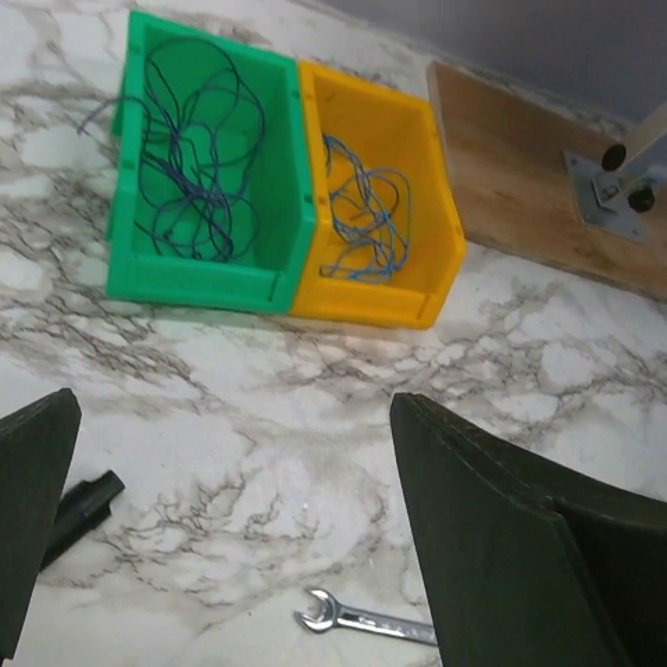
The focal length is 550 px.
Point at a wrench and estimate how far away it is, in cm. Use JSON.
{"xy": [335, 614], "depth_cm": 33.0}
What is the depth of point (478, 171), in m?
0.537
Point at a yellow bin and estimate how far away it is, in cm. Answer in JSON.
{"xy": [388, 125], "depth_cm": 44.0}
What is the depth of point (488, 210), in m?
0.521
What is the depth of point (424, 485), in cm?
12.2
